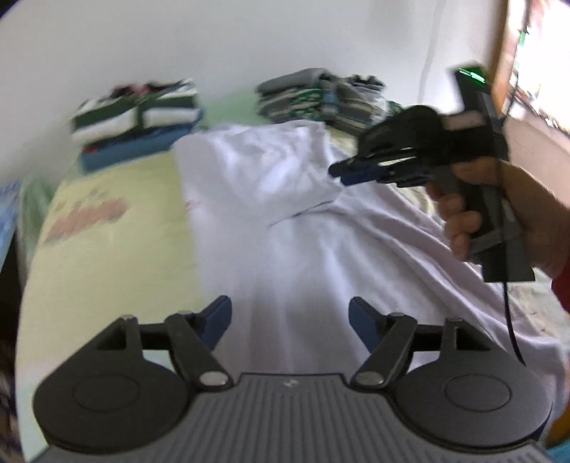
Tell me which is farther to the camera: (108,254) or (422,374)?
(108,254)

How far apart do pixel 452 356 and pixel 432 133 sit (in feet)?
0.55

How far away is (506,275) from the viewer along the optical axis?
0.14m

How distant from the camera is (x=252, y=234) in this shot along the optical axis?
248mm

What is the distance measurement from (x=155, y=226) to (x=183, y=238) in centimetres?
4.3

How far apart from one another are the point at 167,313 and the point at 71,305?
4.17 inches

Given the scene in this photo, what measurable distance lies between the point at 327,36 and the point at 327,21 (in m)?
0.05

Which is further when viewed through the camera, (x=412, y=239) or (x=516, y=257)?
(x=412, y=239)

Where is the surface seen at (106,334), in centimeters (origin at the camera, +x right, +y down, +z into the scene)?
(-6.4, 3.3, 6.9)

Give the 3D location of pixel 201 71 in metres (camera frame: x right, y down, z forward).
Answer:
(-0.217, -0.392, 0.510)

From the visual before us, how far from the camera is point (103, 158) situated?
342 mm

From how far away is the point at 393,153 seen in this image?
0.20m

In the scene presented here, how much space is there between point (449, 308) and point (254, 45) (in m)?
0.66

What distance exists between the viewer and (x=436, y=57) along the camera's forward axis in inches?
29.32

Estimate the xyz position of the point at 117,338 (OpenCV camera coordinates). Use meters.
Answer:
(-0.061, 0.035, 0.072)

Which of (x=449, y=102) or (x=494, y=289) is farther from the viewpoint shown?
(x=449, y=102)

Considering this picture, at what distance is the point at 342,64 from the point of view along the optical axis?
2.138 feet

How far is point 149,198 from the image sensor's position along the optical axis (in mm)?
299

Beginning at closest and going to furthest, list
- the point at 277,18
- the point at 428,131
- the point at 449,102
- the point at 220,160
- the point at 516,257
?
the point at 516,257 < the point at 428,131 < the point at 220,160 < the point at 277,18 < the point at 449,102

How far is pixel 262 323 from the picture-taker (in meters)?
0.18

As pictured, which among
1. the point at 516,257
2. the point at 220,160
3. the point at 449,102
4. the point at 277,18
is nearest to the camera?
the point at 516,257

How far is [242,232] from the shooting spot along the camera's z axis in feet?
0.82

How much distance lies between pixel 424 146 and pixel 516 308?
0.698ft
